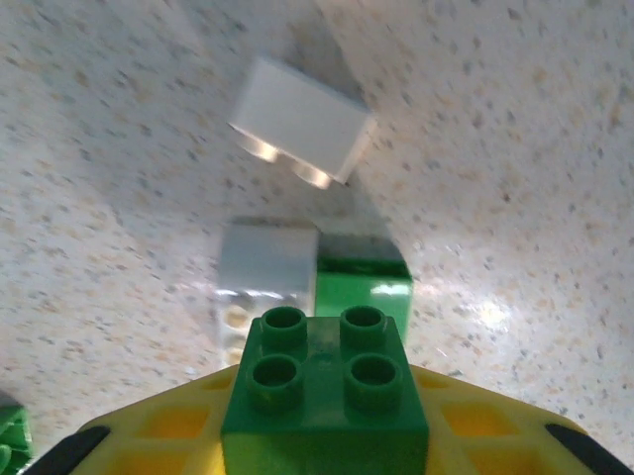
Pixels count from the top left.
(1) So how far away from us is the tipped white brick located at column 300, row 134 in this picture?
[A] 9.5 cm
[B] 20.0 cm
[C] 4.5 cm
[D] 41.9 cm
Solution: A
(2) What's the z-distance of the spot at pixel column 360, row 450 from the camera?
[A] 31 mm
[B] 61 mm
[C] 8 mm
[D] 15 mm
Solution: B
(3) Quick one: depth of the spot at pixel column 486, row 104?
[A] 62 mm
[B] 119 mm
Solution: B
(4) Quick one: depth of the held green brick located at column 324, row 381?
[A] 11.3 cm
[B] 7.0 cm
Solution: B
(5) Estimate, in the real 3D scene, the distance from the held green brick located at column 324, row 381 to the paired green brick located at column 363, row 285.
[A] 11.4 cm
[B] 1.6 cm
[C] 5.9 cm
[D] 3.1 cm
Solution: C
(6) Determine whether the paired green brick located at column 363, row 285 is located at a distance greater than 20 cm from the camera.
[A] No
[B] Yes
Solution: A
